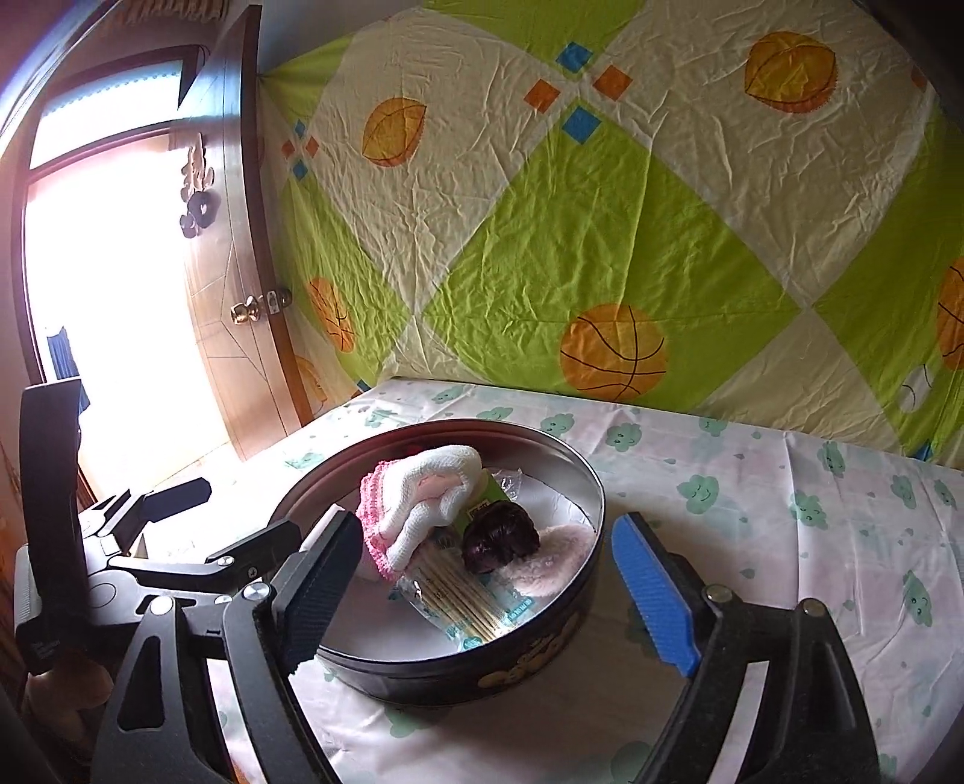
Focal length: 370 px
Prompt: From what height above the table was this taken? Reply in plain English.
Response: The camera is at 9.3 in.

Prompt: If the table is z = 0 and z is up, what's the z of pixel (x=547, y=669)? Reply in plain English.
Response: It's 0.0 in up.

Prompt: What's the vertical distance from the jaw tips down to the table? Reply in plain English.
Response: The drop is 5.7 in.

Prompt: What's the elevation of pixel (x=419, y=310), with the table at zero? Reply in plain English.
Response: It's 5.6 in up.

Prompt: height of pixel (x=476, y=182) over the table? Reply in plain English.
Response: Its height is 12.7 in.

